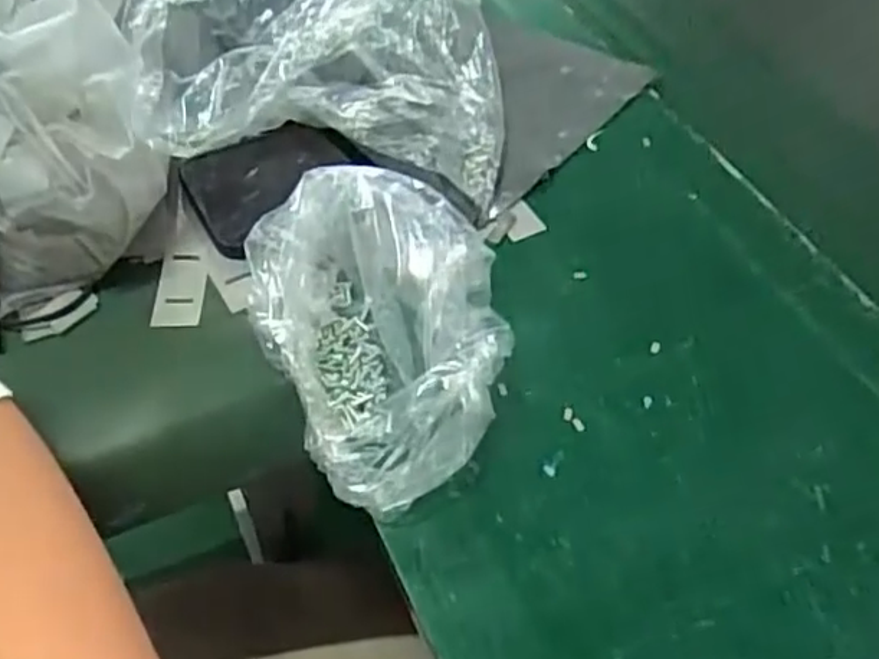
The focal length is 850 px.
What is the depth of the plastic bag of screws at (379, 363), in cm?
40.4
